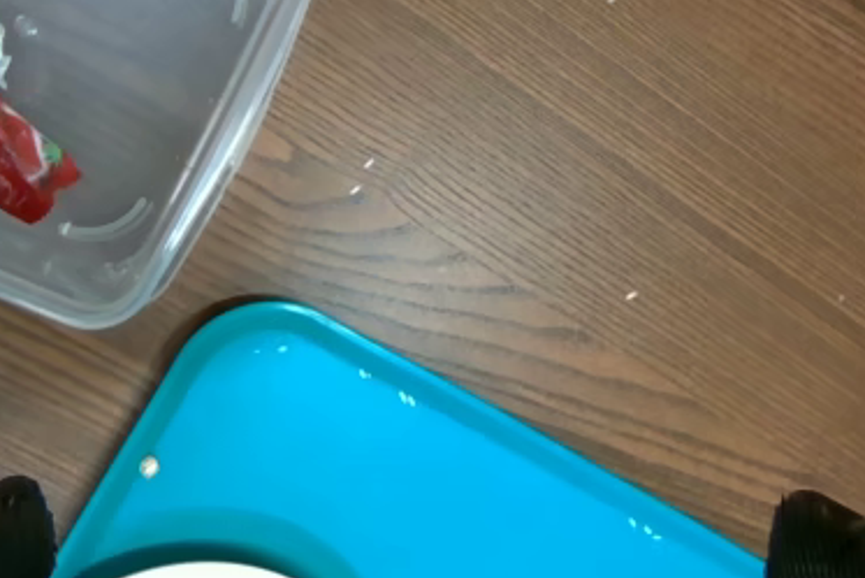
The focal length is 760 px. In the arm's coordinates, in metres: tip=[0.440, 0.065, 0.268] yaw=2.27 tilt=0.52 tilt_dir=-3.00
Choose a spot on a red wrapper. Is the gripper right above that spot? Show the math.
Red wrapper: at (1, 159)
Where the gripper would land: (245, 314)
Gap right in the image ≈ -0.098 m
Gap up in the image ≈ 0.065 m
Image right, in the arm's axes = (cos(yaw), sin(yaw)) = (cos(2.27), sin(2.27)) = (-0.644, 0.765)
Image up, in the arm's axes = (-sin(yaw), cos(yaw)) = (-0.765, -0.644)
Move = gap right × image right + gap up × image up = -0.098 × (-0.644, 0.765) + 0.065 × (-0.765, -0.644) = (0.013, -0.117) m
Goal = tip + move = (0.440, 0.065) + (0.013, -0.117) = (0.453, -0.052) m
Distance to move = √(0.013² + (-0.117)²) = 0.118 m
Lined up (within 0.02 m)? 0.118 ≥ 0.02, so no
